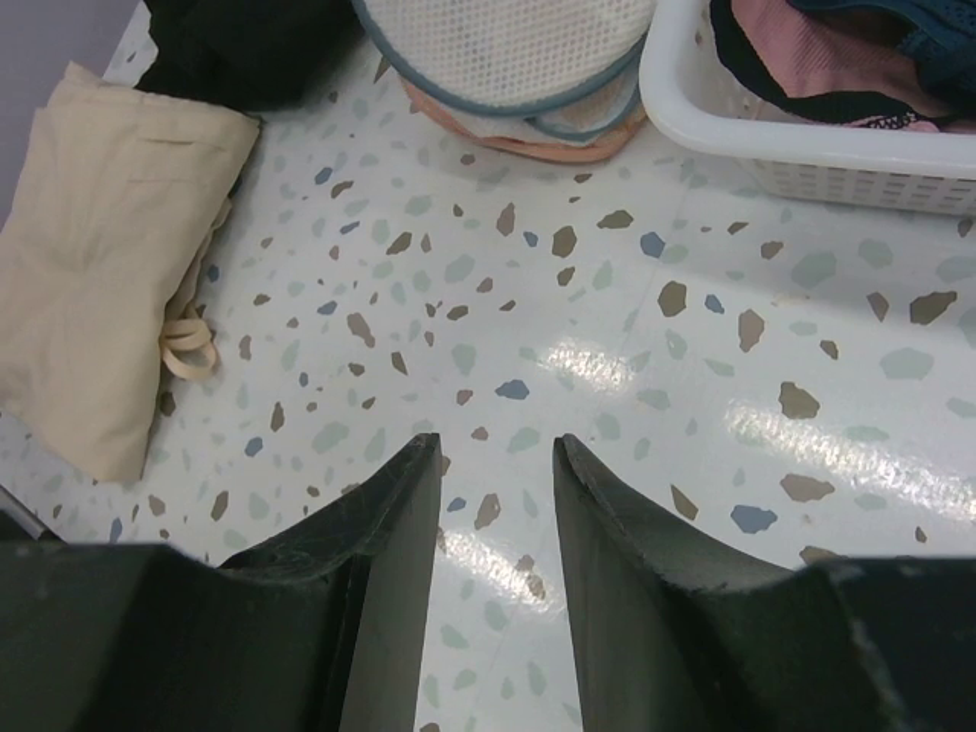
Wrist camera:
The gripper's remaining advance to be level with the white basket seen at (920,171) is 8.1 centimetres.
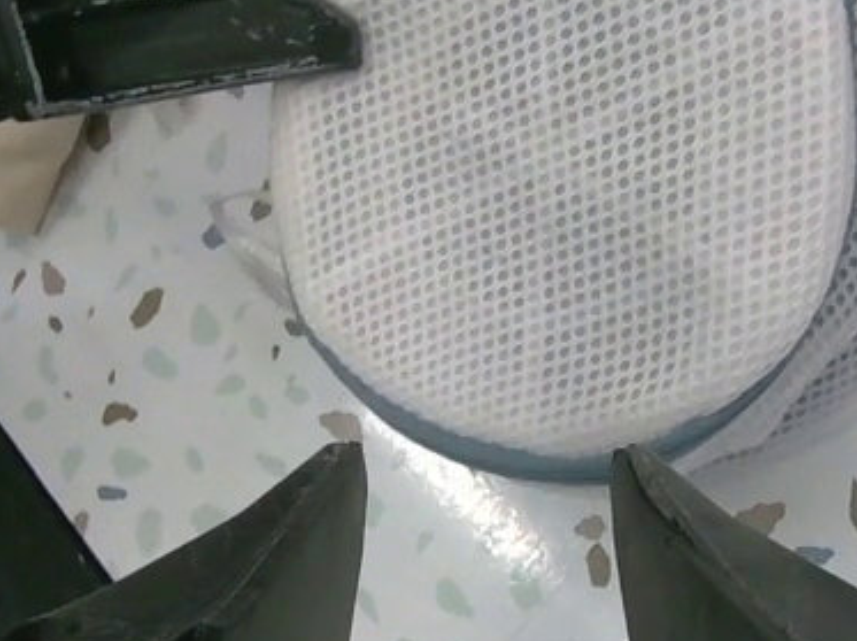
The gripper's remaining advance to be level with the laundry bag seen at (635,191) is 8.4 centimetres.
